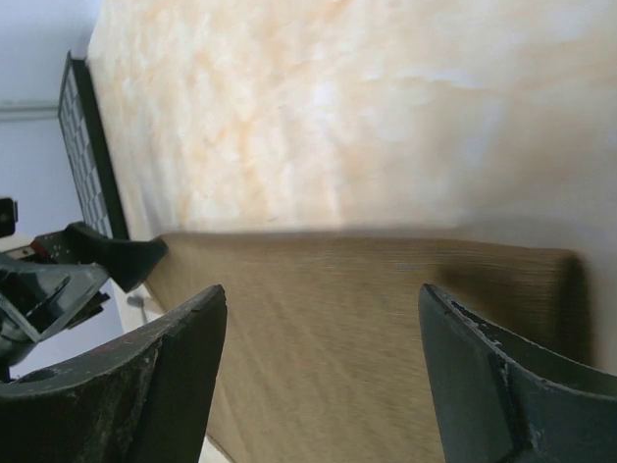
front-most of the point at x=511, y=21, the point at x=233, y=291:
the point at x=511, y=21
front-most of the point at x=175, y=316, the point at x=137, y=145:
the point at x=175, y=316
front-most of the point at x=452, y=407, the point at x=235, y=387:
the point at x=452, y=407
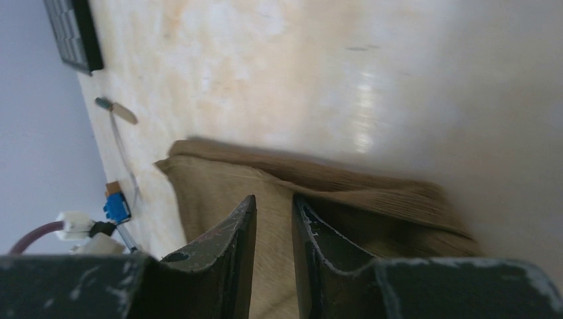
front-most of the point at x=176, y=121, the point at x=475, y=195:
the point at x=475, y=195
front-most of the point at x=31, y=42, the point at x=247, y=216:
the point at x=247, y=216
front-most of the point at x=166, y=65, the point at x=48, y=76:
the point at x=166, y=65
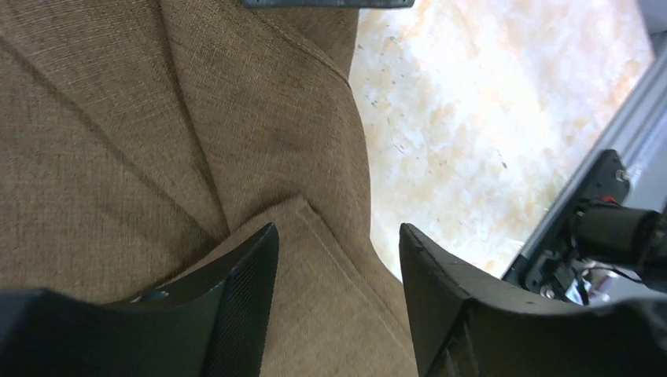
front-most of the point at x=414, y=259, the point at x=244, y=355:
the point at x=244, y=355
front-most of the point at x=51, y=120, the point at x=86, y=356:
the point at x=86, y=356
front-most of the point at x=379, y=218, the point at x=156, y=224:
the point at x=156, y=224
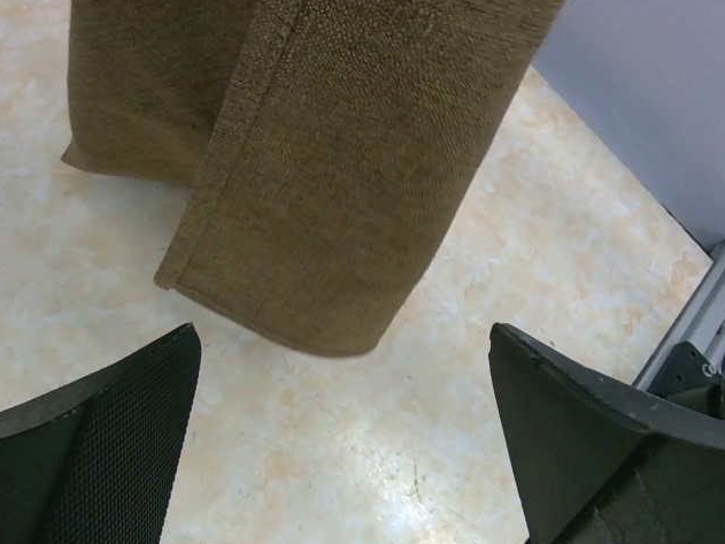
front-most of the point at x=54, y=193, the point at x=634, y=84:
the point at x=54, y=193
front-most of the point at x=701, y=61, the point at x=141, y=419:
the point at x=141, y=419
front-most of the point at x=478, y=188, the point at x=594, y=45:
the point at x=478, y=188
